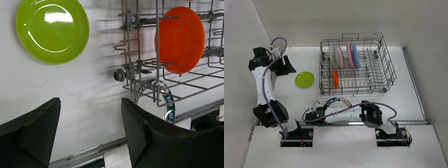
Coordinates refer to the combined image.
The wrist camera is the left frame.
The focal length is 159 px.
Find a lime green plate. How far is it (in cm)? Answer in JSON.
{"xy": [52, 24], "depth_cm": 33.2}
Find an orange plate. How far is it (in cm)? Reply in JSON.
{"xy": [179, 39], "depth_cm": 33.1}
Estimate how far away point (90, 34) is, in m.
0.38
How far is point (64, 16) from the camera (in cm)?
33.7
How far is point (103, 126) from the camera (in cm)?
45.3
